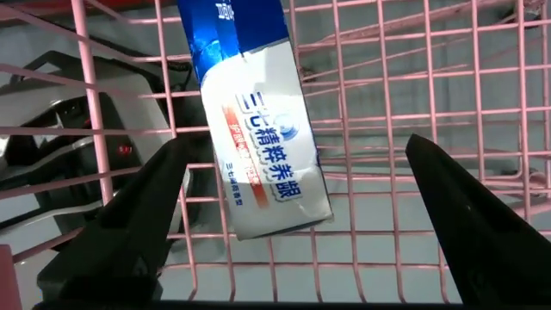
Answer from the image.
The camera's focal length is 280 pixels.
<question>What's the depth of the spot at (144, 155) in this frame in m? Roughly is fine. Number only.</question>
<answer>0.58</answer>
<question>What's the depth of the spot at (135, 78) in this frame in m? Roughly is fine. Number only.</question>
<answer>0.56</answer>
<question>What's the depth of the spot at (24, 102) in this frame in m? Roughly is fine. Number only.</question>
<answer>0.59</answer>
